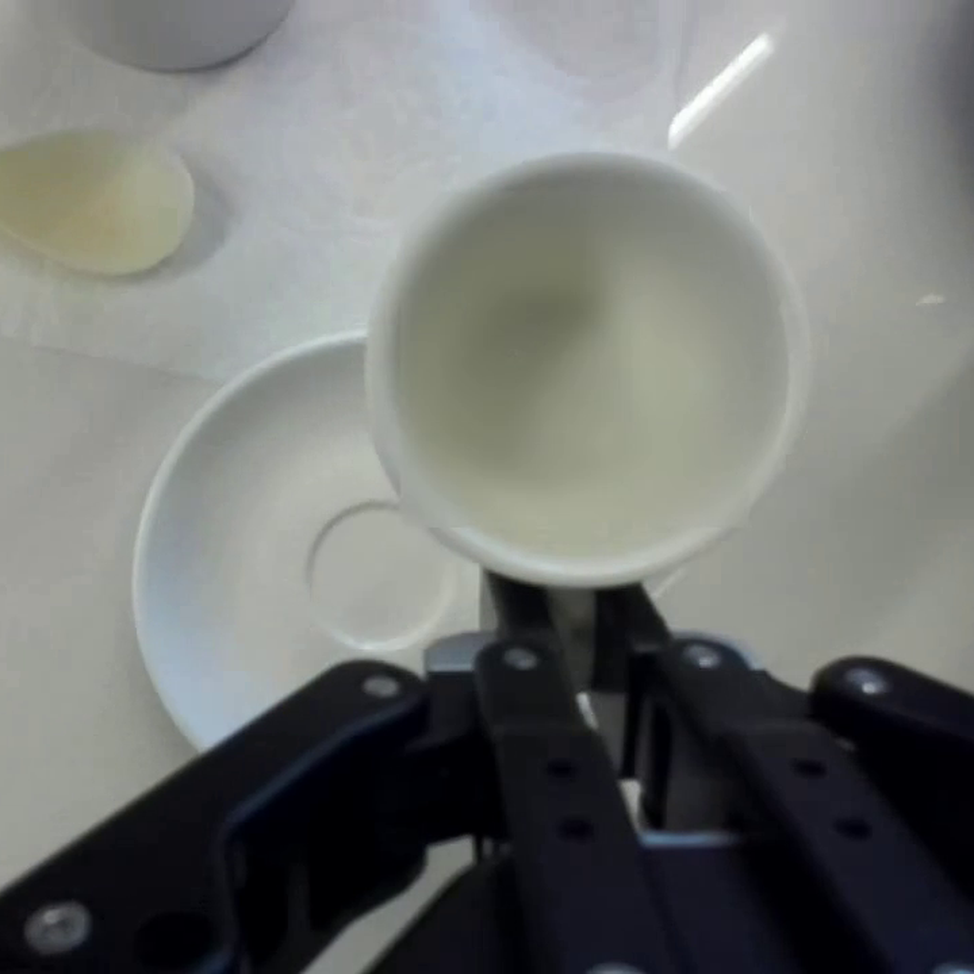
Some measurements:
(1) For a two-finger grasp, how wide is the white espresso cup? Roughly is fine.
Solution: 6 cm.
